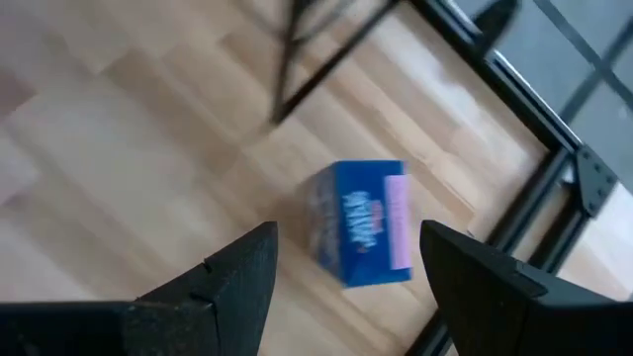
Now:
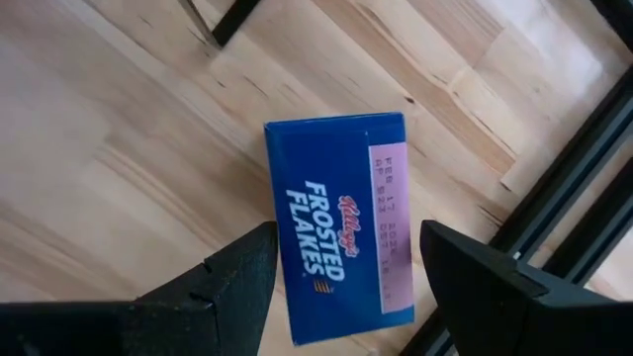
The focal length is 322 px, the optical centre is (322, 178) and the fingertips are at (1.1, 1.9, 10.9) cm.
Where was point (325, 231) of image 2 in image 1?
[362, 218]
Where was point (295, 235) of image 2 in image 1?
[344, 220]
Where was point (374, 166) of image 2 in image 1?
[388, 186]
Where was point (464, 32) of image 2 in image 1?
[435, 127]
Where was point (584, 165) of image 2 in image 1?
[521, 216]
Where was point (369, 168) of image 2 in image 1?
[385, 187]
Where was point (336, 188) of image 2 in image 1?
[370, 195]
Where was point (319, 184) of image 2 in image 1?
[360, 192]
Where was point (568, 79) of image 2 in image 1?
[505, 161]
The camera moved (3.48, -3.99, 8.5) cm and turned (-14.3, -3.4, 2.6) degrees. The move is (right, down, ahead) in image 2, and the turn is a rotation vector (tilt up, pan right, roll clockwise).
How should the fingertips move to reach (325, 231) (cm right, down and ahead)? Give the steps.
Same point in image 1: (362, 218)
Lens distortion: small
Corrected for the turn = (362, 218) rotated by (14.3, 3.4, -2.6) degrees = (382, 135)
Parallax in y = 135 - 231 = -96 px
Pixels from centre = 135 - 178 = -43 px
Depth = (focal length × move down - pixels from centre × move ahead) / parallax = (322 × (-3.99) - (-43) × 8.5) / (-96) = (-1284.78 - (-365.5)) / (-96) = -919.28 / (-96) = 9.6 cm
Right of the camera = (x - centre x) × depth / focal length = (325 - 322) × 9.6 / 322 = 0.1 cm
Down from the camera = (y - centre y) × depth / focal length = (231 - 178) × 9.6 / 322 = 1.6 cm
Offset = (right, down, depth) - fingertips = (0.1, 1.6, 9.6) - (1.1, 1.9, 10.9) = (-1.0, -0.3, -1.3) cm
Would closing now pinch that exact spot? yes
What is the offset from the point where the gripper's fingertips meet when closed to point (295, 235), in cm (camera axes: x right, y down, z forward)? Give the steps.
Same point in image 1: (344, 220)
Lens distortion: small
Corrected for the turn = (344, 220) rotated by (14.3, 3.4, -2.6) degrees = (363, 138)
Parallax in y = 138 - 235 = -97 px
Pixels from centre = 138 - 178 = -40 px
Depth = (focal length × move down - pixels from centre × move ahead) / parallax = (322 × (-3.99) - (-40) × 8.5) / (-97) = (-1284.78 - (-340)) / (-97) = -944.78 / (-97) = 9.7 cm
Right of the camera = (x - centre x) × depth / focal length = (295 - 322) × 9.7 / 322 = -0.8 cm
Down from the camera = (y - centre y) × depth / focal length = (235 - 178) × 9.7 / 322 = 1.7 cm
Offset = (right, down, depth) - fingertips = (-0.8, 1.7, 9.7) - (1.1, 1.9, 10.9) = (-1.9, -0.2, -1.2) cm
Would closing now pinch that exact spot? yes
